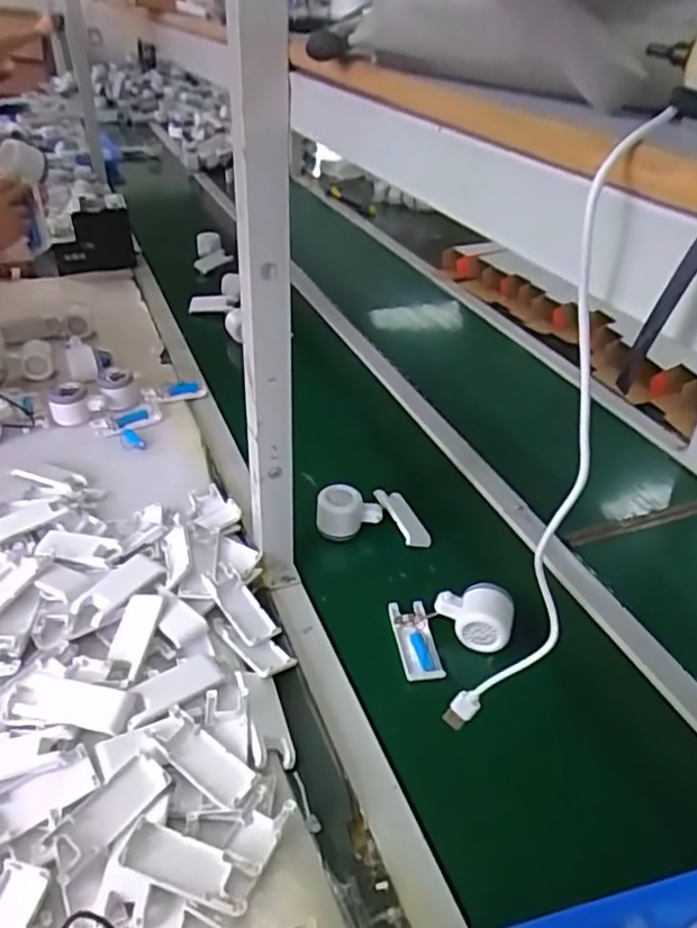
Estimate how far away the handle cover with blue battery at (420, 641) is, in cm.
73.5
